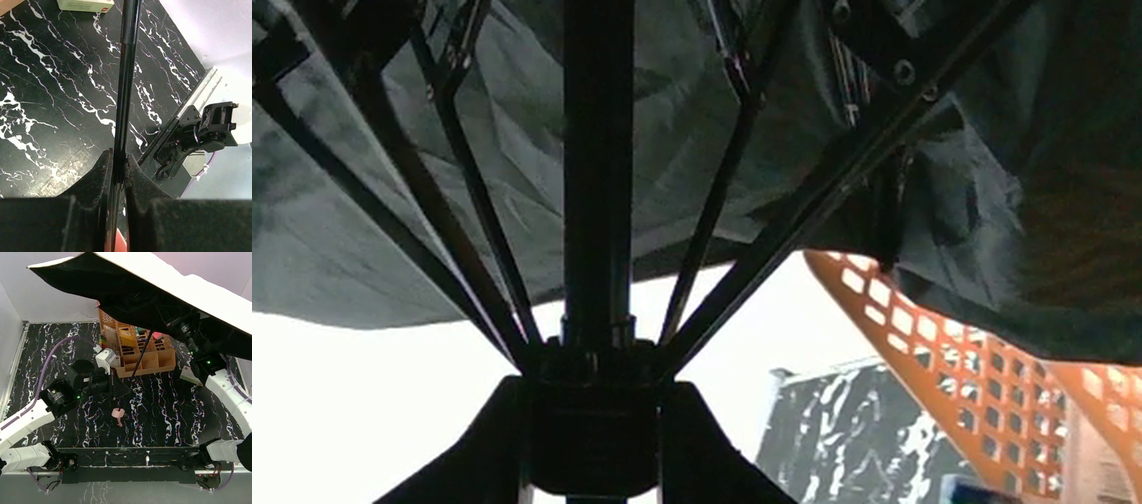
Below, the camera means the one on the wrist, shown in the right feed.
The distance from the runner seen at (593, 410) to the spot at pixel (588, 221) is 0.03 m.
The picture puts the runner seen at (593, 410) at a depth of 0.13 m.
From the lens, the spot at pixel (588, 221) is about 0.12 m away.
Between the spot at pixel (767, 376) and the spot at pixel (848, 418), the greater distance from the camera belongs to the spot at pixel (767, 376).
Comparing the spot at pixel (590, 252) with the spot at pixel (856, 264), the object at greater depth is the spot at pixel (856, 264).
